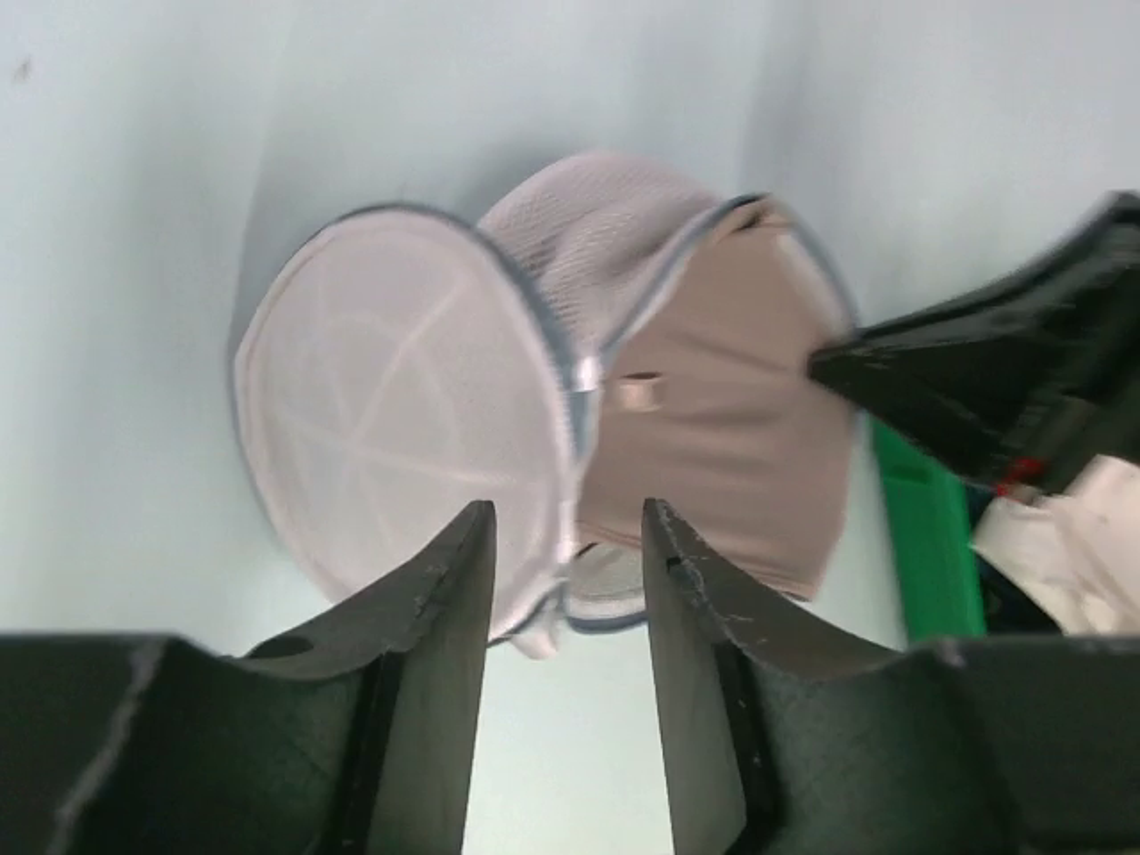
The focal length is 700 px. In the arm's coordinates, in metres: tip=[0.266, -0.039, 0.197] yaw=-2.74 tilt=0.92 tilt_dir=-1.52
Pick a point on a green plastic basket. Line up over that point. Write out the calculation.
Green plastic basket: pixel (928, 521)
Going straight down, the gripper lands at: (481, 481)
Error right in the picture ≈ 0.291 m
Error up in the picture ≈ -0.049 m
Picture right, in the arm's axes = (cos(yaw), sin(yaw)) = (cos(-2.74), sin(-2.74)) = (-0.920, -0.391)
Picture up, in the arm's axes = (-sin(yaw), cos(yaw)) = (0.391, -0.920)
Move = error right * picture right + error up * picture up = 0.291 * (-0.920, -0.391) + (-0.049) * (0.391, -0.920) = (-0.287, -0.069) m
Goal = tip + move = (0.266, -0.039) + (-0.287, -0.069) = (-0.021, -0.108) m
Distance to move = sqrt((-0.287)^2 + (-0.069)^2) = 0.295 m
Lined up already (within 0.02 m)? 0.295 >= 0.02, so no
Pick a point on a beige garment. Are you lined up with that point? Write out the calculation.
Beige garment: pixel (718, 426)
Going straight down, the gripper lands at: (481, 481)
Error right in the picture ≈ 0.106 m
Error up in the picture ≈ 0.012 m
Picture right, in the arm's axes = (cos(yaw), sin(yaw)) = (cos(-2.74), sin(-2.74)) = (-0.920, -0.391)
Picture up, in the arm's axes = (-sin(yaw), cos(yaw)) = (0.391, -0.920)
Move = error right * picture right + error up * picture up = 0.106 * (-0.920, -0.391) + 0.012 * (0.391, -0.920) = (-0.093, -0.052) m
Goal = tip + move = (0.266, -0.039) + (-0.093, -0.052) = (0.173, -0.091) m
Distance to move = sqrt((-0.093)^2 + (-0.052)^2) = 0.107 m
Lined up (within 0.02 m)? 0.107 >= 0.02, so no
